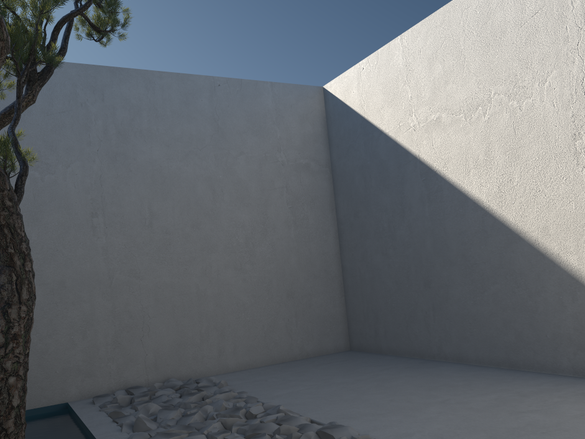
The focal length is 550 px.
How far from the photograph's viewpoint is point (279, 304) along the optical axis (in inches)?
207

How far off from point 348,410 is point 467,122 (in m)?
2.30

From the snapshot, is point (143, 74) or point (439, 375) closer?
point (439, 375)

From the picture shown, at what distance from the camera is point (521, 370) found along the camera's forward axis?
147 inches

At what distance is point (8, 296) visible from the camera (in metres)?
1.57

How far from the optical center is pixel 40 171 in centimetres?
442

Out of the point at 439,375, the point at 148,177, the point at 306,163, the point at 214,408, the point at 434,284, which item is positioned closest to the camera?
the point at 214,408

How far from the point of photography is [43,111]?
14.8 ft

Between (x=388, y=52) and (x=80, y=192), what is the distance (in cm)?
288

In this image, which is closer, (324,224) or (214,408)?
(214,408)

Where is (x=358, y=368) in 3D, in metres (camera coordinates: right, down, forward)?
(0.54, 1.23, 4.47)

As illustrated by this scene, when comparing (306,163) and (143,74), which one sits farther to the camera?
(306,163)

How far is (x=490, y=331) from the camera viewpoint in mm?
3981

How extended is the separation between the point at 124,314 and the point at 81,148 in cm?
142

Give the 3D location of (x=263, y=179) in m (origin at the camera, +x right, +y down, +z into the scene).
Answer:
(-0.28, -0.39, 5.37)

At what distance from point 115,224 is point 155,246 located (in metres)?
0.38

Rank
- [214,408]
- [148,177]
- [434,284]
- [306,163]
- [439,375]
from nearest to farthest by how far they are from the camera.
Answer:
1. [214,408]
2. [439,375]
3. [434,284]
4. [148,177]
5. [306,163]

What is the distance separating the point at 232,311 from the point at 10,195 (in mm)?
3457

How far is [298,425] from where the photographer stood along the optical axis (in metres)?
2.87

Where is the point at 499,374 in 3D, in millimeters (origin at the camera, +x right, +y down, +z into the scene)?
(1420, 1058, 3703)

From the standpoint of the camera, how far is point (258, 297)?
5161 mm

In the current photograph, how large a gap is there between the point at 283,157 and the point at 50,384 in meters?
2.91

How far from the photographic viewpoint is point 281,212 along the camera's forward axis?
17.7 feet
